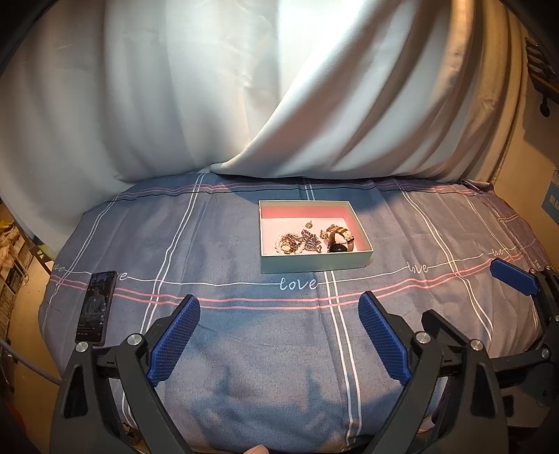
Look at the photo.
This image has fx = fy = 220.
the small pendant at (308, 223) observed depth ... 18 inches
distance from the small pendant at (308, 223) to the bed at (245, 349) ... 12 inches
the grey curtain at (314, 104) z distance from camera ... 13 inches
